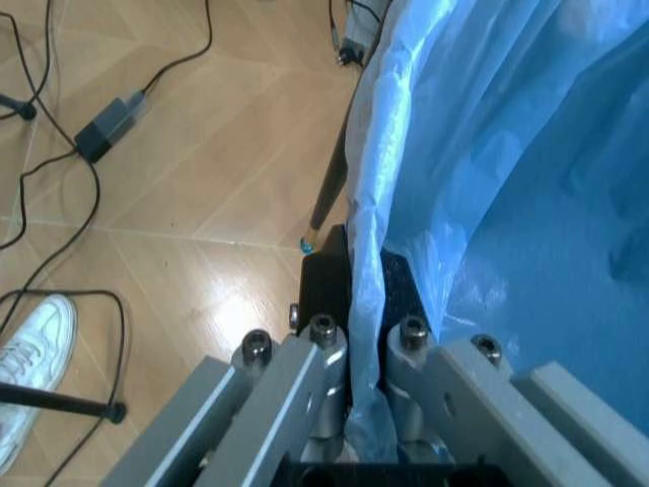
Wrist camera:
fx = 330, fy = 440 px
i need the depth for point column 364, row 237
10.0 cm.
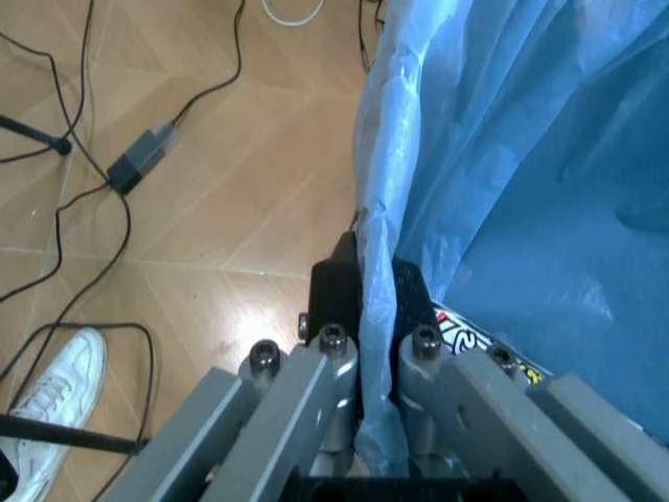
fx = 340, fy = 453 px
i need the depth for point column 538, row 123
17.2 cm.
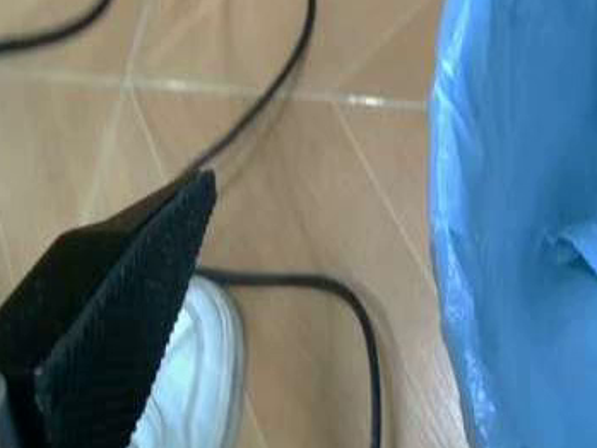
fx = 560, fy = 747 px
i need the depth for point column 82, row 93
52.4 cm.
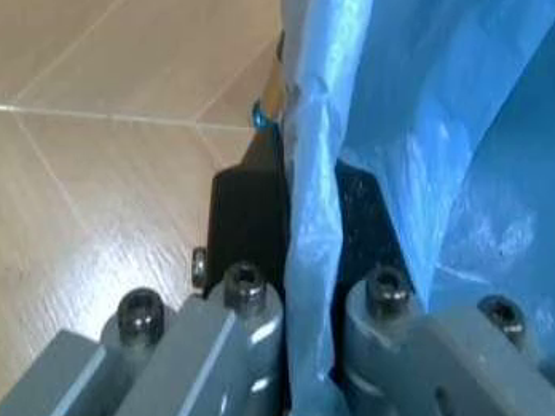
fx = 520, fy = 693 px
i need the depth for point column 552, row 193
22.7 cm.
